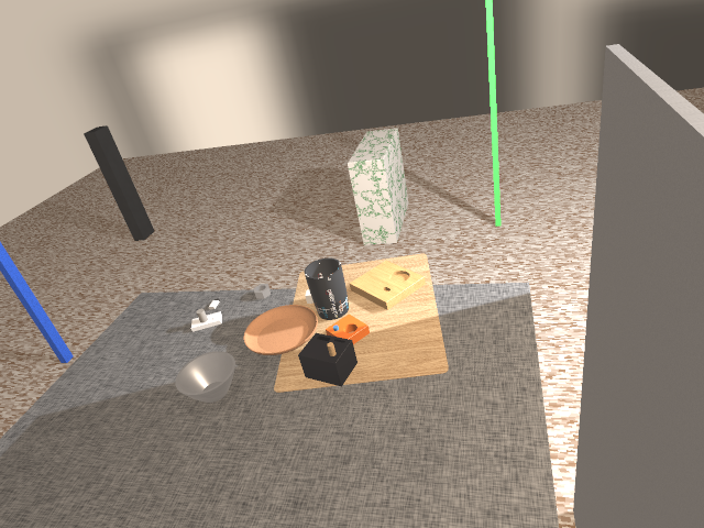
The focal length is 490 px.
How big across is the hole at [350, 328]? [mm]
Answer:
31
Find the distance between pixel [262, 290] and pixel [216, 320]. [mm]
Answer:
137
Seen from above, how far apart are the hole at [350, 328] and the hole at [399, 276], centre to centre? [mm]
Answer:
209
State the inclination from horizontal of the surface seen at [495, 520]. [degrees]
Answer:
0
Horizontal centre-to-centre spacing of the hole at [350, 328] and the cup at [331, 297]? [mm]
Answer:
115
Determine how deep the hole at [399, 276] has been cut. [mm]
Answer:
9
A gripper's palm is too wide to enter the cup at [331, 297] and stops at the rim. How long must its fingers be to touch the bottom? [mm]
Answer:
112
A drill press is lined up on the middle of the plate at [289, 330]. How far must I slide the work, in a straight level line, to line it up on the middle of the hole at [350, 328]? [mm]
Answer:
164
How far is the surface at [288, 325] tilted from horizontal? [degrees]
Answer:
0
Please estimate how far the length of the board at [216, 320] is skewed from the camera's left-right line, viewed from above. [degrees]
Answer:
12
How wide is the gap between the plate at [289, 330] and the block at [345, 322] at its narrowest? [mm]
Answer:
22
